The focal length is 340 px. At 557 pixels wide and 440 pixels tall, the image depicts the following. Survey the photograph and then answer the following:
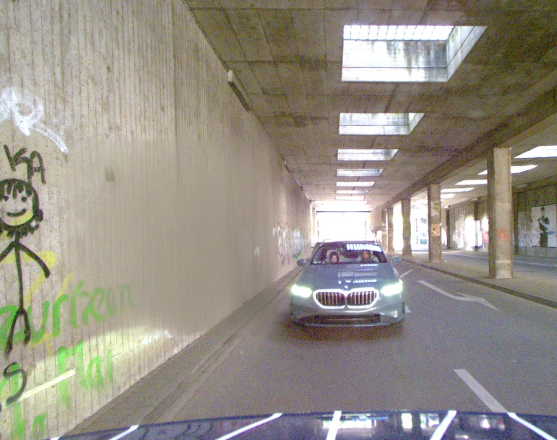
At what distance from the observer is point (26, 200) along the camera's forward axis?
2729 millimetres

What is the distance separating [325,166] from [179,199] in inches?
447

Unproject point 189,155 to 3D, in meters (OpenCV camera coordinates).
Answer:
(-1.26, -0.94, 5.42)

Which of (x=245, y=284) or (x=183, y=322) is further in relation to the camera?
(x=245, y=284)

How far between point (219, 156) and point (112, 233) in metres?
3.49

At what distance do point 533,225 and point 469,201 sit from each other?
34.9 feet

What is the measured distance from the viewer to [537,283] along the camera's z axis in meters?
9.26

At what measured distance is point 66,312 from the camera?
9.78ft

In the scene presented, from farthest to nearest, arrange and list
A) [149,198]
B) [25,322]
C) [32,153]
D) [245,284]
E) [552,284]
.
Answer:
[552,284]
[245,284]
[149,198]
[32,153]
[25,322]

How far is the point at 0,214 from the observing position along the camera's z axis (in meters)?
2.54

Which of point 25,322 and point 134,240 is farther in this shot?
point 134,240

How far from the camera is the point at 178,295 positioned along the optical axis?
15.8ft

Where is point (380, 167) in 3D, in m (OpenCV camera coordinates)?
(4.86, -2.44, 15.40)

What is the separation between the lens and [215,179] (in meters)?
6.39

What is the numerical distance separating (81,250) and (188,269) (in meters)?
2.04

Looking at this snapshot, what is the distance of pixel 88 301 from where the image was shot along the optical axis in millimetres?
3223

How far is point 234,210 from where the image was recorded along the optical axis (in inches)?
298

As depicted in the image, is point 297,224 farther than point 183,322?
Yes

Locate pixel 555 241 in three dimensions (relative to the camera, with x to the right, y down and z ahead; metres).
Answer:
(16.75, 1.22, 17.81)

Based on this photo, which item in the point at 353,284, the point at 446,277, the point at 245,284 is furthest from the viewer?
the point at 446,277

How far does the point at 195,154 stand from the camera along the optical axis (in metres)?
5.63

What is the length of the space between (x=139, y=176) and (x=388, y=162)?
12.2 meters

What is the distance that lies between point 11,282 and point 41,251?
12.8 inches
